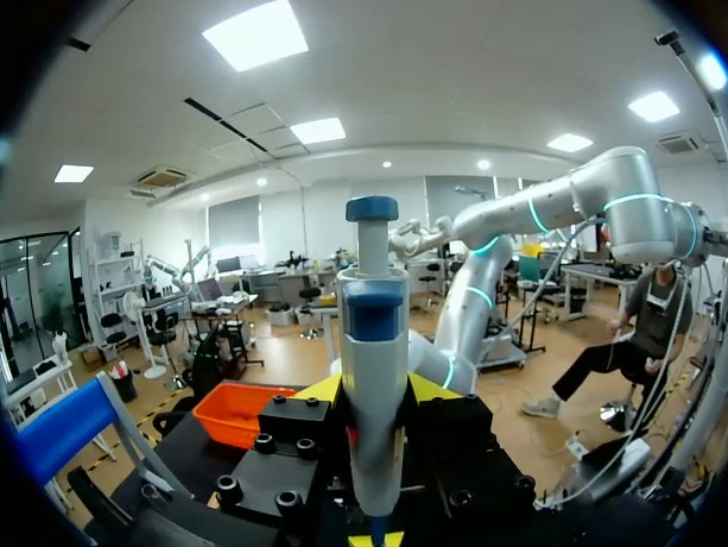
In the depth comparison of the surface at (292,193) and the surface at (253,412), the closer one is the surface at (253,412).
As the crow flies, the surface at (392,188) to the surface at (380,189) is 0.25 m.
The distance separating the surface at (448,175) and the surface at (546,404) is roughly 4.82 m.
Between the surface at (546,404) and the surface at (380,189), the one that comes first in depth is the surface at (546,404).
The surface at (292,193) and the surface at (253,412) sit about 5.08 m from each other.
